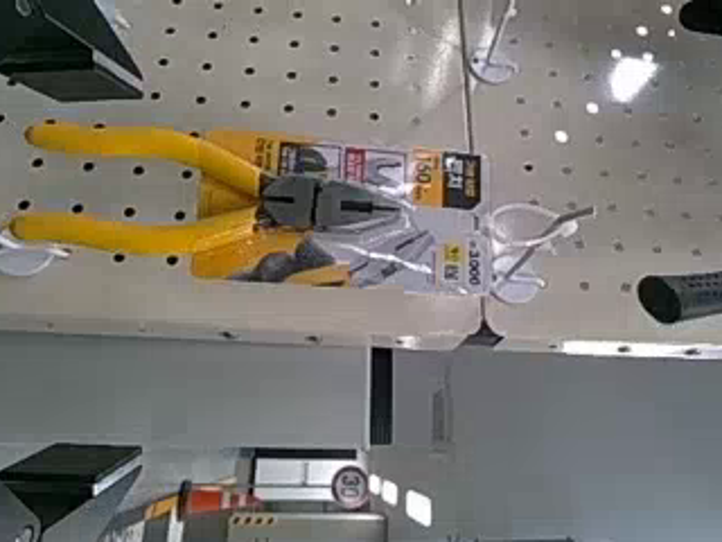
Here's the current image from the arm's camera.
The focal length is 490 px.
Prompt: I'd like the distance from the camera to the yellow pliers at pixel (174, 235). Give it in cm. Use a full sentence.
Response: Seen from the camera, the yellow pliers at pixel (174, 235) lies at a depth of 19.9 cm.

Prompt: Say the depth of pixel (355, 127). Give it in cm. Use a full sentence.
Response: Measured from the camera, pixel (355, 127) is 33.5 cm away.

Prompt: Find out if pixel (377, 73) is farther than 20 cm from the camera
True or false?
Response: True.

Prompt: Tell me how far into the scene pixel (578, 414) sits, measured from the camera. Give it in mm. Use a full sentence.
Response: From the viewpoint of this photo, pixel (578, 414) is 935 mm away.

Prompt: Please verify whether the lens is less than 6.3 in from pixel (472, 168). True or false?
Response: False.

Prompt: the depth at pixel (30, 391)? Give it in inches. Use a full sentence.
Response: Measured from the camera, pixel (30, 391) is 11.2 in away.

